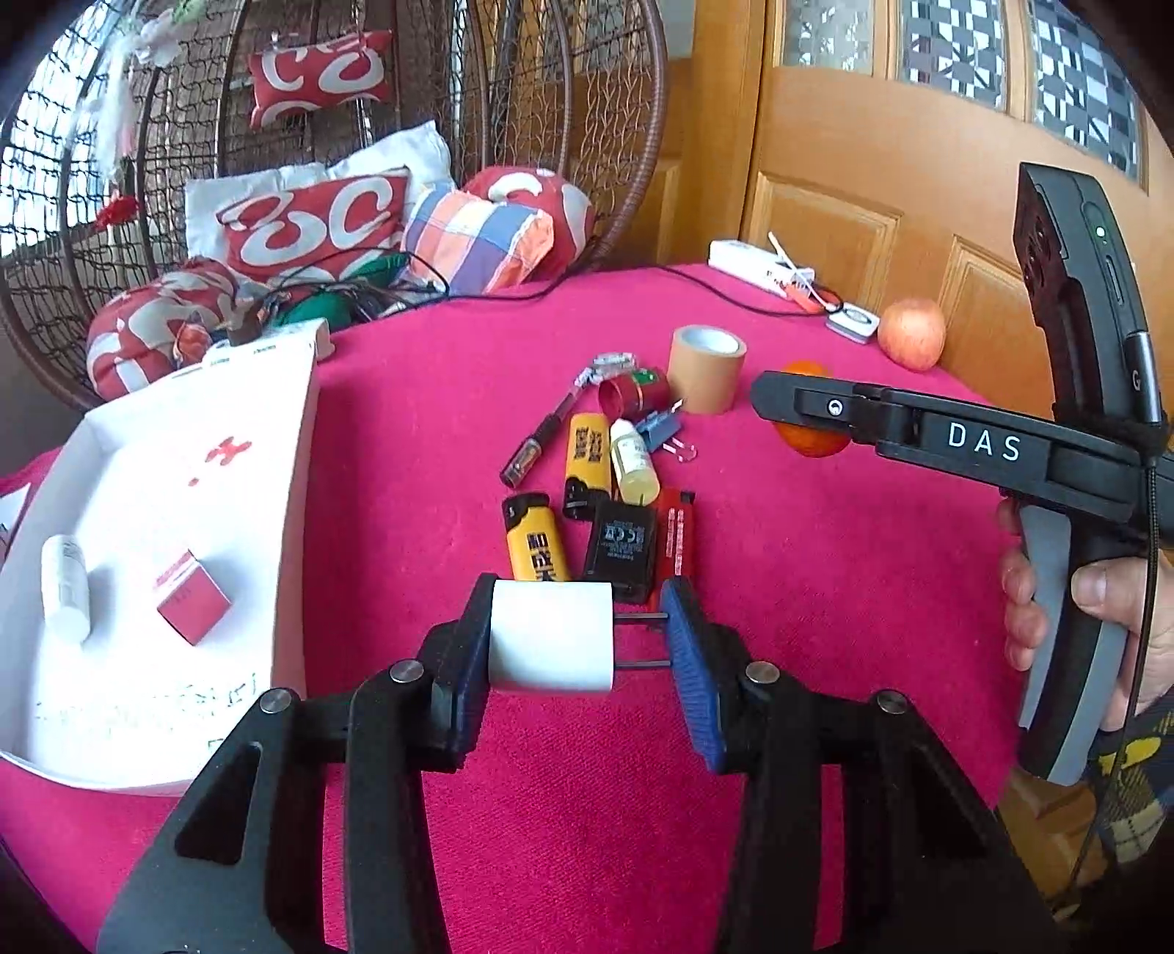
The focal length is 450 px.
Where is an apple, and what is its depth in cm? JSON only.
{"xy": [910, 332], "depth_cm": 36.7}
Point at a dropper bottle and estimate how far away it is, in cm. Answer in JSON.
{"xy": [632, 458], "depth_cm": 23.6}
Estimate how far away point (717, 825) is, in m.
0.119
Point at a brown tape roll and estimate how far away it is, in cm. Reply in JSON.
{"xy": [706, 366], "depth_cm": 28.0}
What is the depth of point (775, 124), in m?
0.466
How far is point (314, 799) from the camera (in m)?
0.053
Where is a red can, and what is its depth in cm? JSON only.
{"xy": [634, 388], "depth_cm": 27.6}
